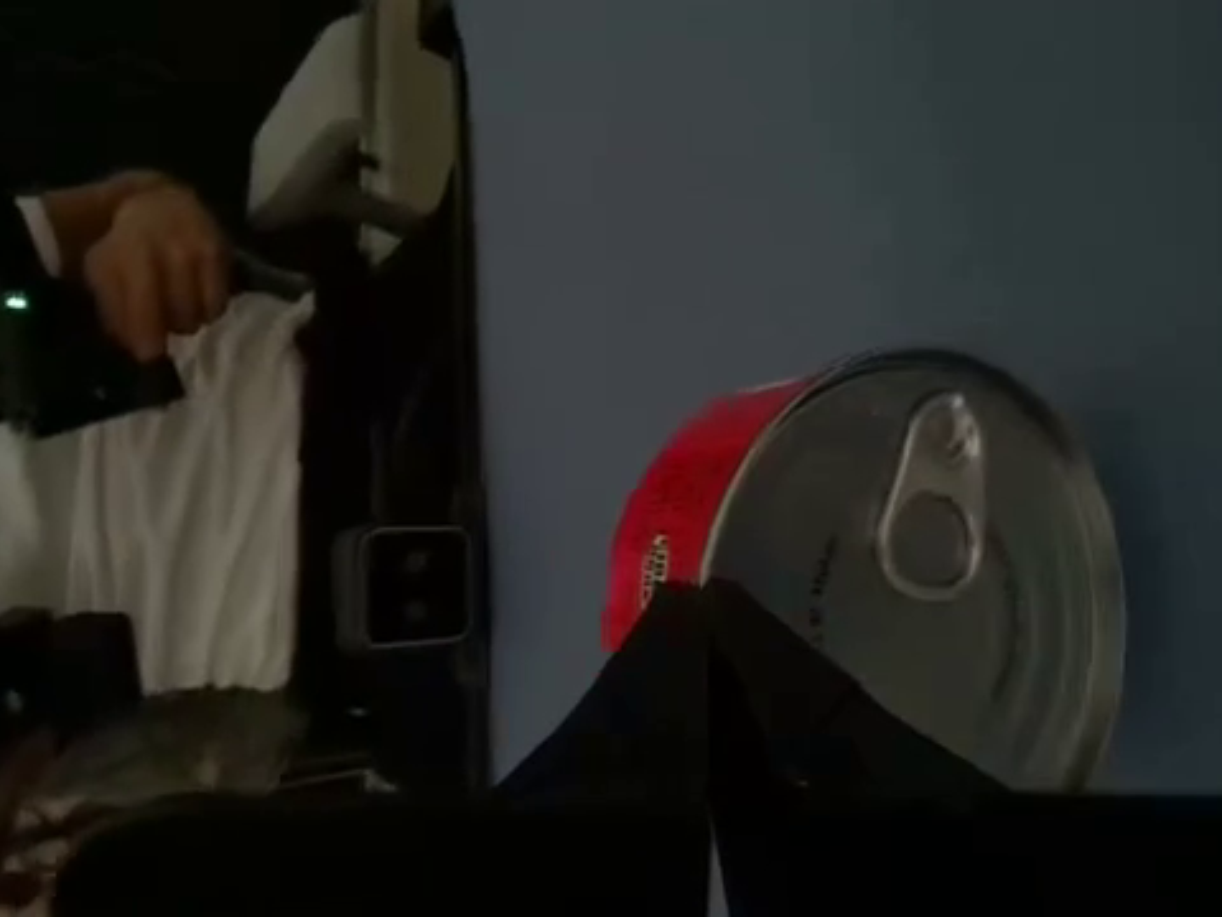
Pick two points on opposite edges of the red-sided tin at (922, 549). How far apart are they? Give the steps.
Physical size ≈ 8.0 cm
Endpoints: (658, 459), (1123, 618)
Apparent size = √((1123 − 658)² + (618 − 459)²) = 491 px
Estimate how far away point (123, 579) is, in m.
0.651
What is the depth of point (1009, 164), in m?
0.176
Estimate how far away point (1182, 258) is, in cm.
15.1
